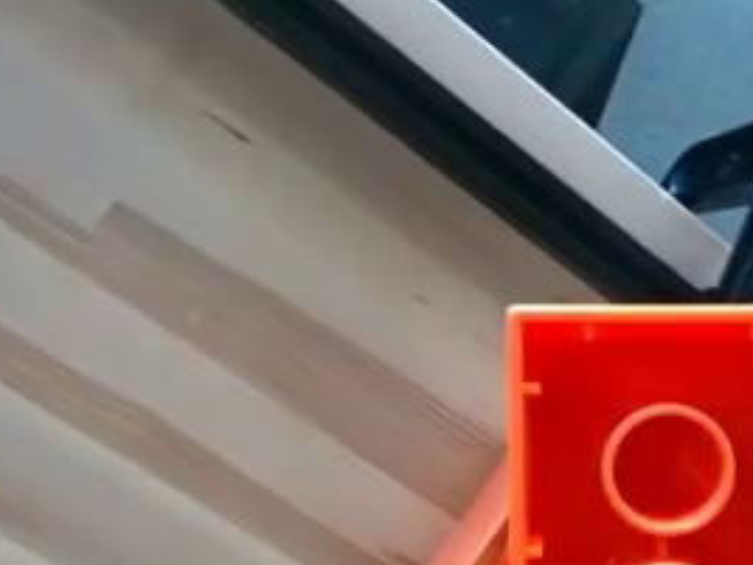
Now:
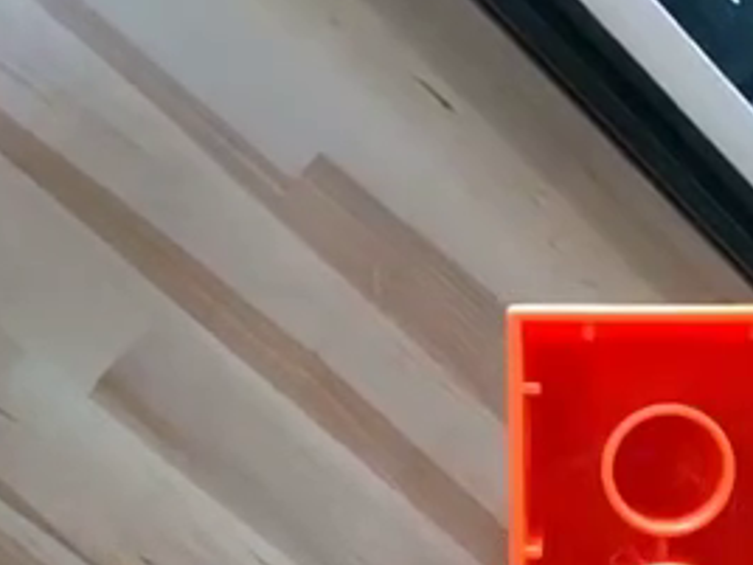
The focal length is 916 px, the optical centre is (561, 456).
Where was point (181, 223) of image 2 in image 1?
out of view
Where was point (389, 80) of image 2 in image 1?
[176, 116]
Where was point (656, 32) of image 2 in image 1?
[445, 37]
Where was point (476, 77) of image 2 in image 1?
[268, 103]
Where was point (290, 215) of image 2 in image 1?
[93, 266]
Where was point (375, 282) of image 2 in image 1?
[194, 325]
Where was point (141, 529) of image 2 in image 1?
out of view
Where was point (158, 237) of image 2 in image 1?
out of view
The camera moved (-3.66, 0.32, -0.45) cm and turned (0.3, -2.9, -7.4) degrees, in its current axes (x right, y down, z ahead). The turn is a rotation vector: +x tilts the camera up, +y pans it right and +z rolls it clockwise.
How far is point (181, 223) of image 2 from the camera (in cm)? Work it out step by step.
Same point in image 1: out of view, so can't triangulate
Depth ~ 30.3 cm
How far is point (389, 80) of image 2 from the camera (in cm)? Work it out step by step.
Same point in image 1: (176, 116)
Lens distortion: small
With the camera's turn undone = (176, 116) rotated by (-0.3, 2.9, 7.4) degrees = (275, 85)
Shift in x = 275 - 389 = -114 px
Pixels from centre = 275 - 561 = -286 px
Depth = (focal length * move right - pixels from centre * move ahead) / shift = (916 * (-3.66) - (-286) * (-0.45)) / (-114) = (-3352.56 - 128.7) / (-114) = -3481.26 / (-114) = 30.5 cm
